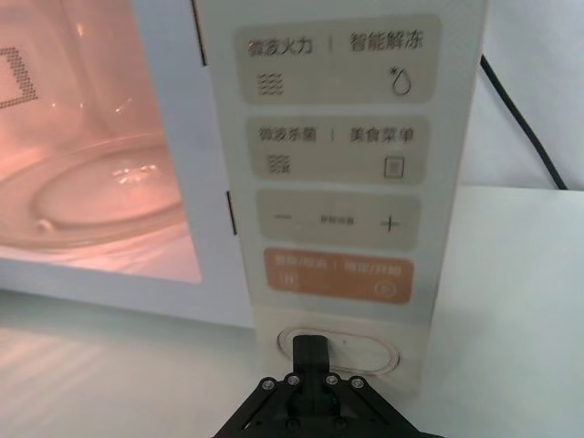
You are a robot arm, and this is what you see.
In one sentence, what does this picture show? A black gripper is at the oval button on the control panel of an open, lit white microwave.
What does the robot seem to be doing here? It seems to be pressing the oval button at the bottom of a microwave's control panel to open the door.
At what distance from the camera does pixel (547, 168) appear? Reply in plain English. Somewhere near 0.371 m.
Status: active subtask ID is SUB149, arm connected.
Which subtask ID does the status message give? SUB149
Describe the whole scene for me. A white microwave sits on a pale surface with its door open, showing a warmly lit interior and a round glass turntable. Its control panel has grey-beige buttons with Chinese labels, an orange button and an oval button at the bottom. A black gripper reaches in at the bottom of the view, and a black cable runs down the wall on the right.
